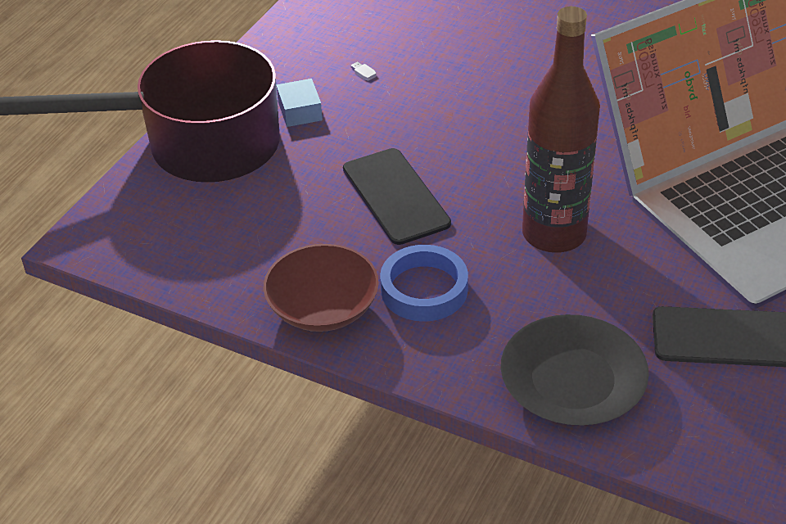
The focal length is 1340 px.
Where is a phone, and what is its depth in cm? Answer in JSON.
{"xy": [396, 196], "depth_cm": 161.9}
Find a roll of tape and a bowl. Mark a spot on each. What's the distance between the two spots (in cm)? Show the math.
Roll of tape: pixel (424, 305), depth ≈ 146.3 cm
Bowl: pixel (321, 286), depth ≈ 151.6 cm
Difference in the image plane ≈ 11.7 cm
Depth difference = 151.6 − 146.3 = 5.3 cm
Distance = √(difference in the image plane² + depth difference²) = √(11.7² + 5.3²) = 12.8 cm
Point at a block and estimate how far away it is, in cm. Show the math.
Position in the image: (299, 102)
Opposite edges: (279, 106), (318, 99)
Apparent span = √((318 − 279)² + (106 − 99)²) = 40 px
Actual span ≈ 5.1 cm
Depth = focal length × actual span ÷ apparent span = 1340 × 5.1 ÷ 40 = 170.8 cm
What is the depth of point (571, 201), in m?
1.501
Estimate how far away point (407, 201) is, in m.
1.612
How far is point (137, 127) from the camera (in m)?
2.979
